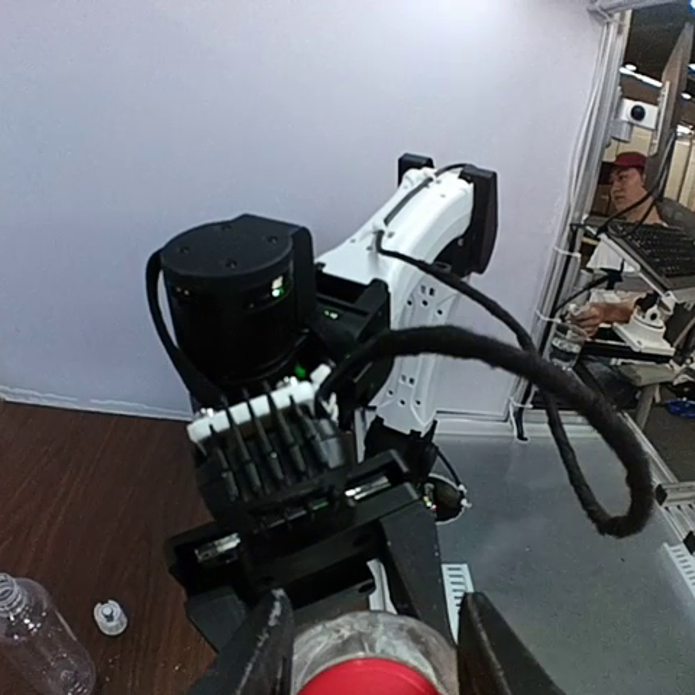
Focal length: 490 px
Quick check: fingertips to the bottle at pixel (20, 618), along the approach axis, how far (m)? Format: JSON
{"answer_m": 0.105}
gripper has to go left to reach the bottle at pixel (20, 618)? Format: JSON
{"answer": true}
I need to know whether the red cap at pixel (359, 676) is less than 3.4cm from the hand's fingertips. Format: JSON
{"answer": true}
